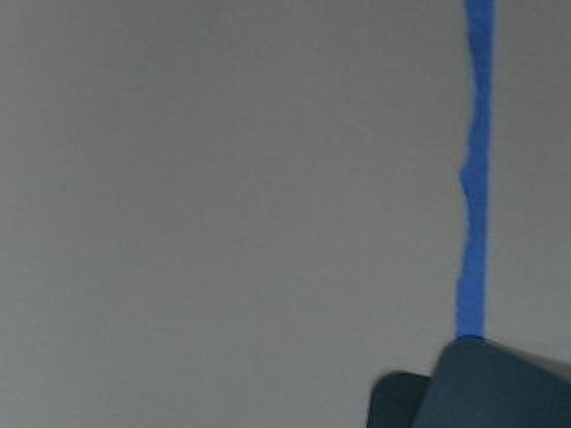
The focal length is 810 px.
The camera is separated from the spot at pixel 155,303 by 31.4 cm.
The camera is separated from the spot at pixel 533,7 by 25.7 cm.
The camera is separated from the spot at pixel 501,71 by 26.3 cm.
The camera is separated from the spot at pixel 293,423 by 30.8 cm.
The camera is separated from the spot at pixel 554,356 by 27.7 cm.
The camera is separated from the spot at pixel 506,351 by 27.9 cm.
